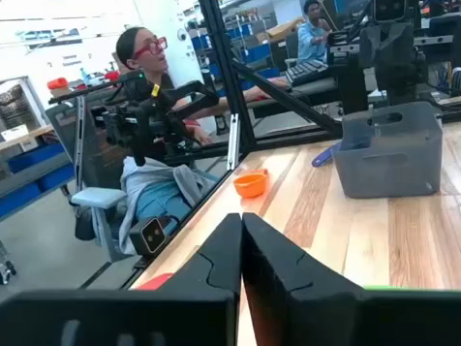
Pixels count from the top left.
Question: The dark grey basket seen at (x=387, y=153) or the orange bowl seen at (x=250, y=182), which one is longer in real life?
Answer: dark grey basket

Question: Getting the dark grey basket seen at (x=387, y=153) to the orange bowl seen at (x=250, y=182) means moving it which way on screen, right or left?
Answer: left

